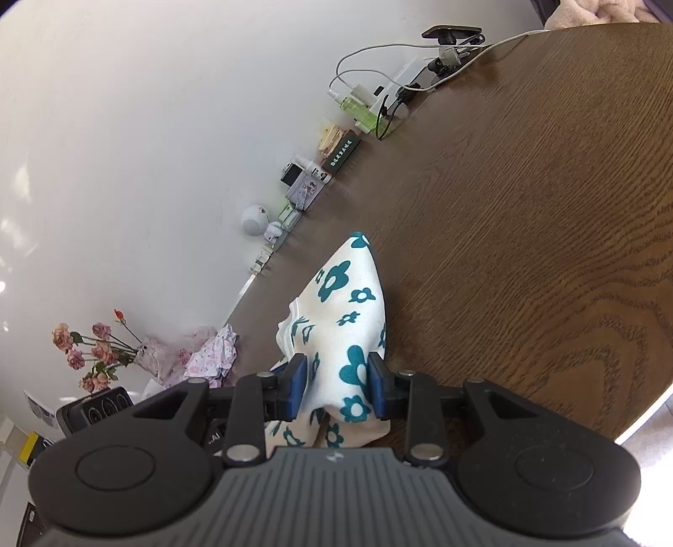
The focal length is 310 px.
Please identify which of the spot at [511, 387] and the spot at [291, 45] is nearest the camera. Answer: the spot at [511, 387]
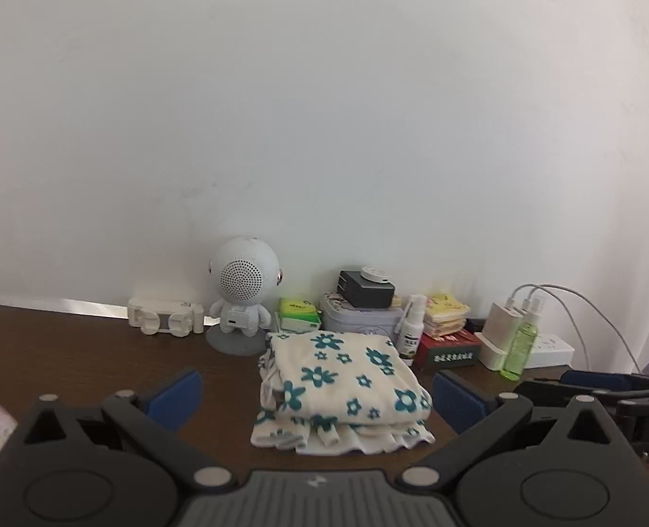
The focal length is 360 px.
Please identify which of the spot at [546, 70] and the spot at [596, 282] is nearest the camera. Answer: the spot at [546, 70]
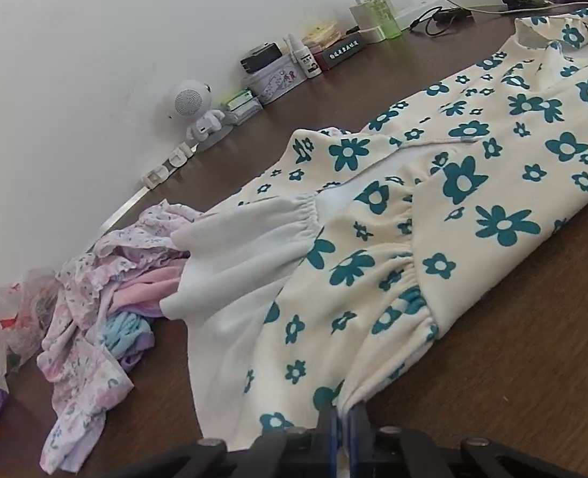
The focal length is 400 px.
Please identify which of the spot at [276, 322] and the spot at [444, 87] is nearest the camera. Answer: the spot at [276, 322]
